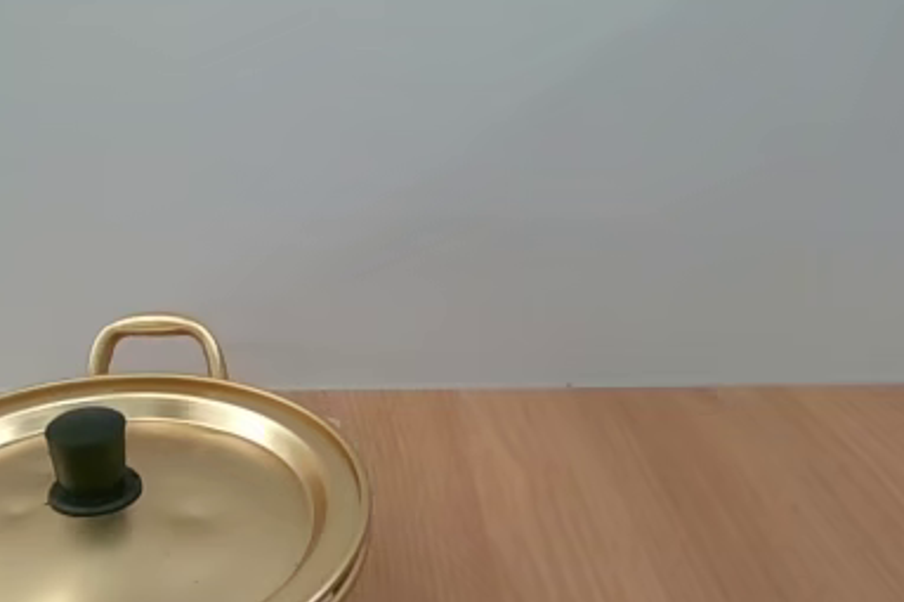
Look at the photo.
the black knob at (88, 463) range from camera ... 0.26 m.
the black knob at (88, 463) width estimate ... 0.02 m.
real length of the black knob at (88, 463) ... 0.03 m.
